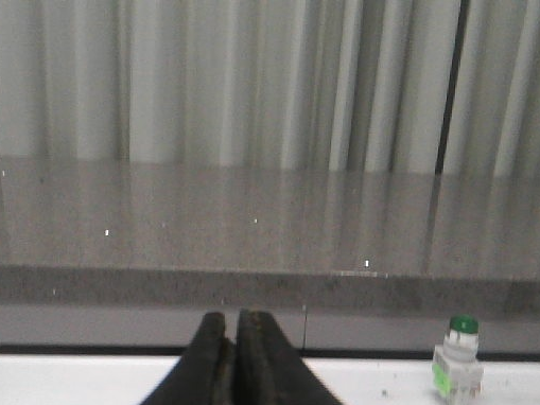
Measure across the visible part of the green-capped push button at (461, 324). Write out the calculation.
Actual size ≈ 2.2 cm
Edges: (450, 324), (477, 324)
Apparent size = 477 − 450 = 27 px
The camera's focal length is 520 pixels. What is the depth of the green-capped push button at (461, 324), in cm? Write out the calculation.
Depth = focal length × actual size ÷ apparent size = 520 × 2.2 ÷ 27 = 42.4 cm
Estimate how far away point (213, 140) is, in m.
1.12
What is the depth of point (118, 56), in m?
1.09
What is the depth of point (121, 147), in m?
1.15
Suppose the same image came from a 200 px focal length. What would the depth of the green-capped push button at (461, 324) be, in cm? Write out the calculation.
Depth = focal length × actual size ÷ apparent size = 200 × 2.2 ÷ 27 = 16.3 cm
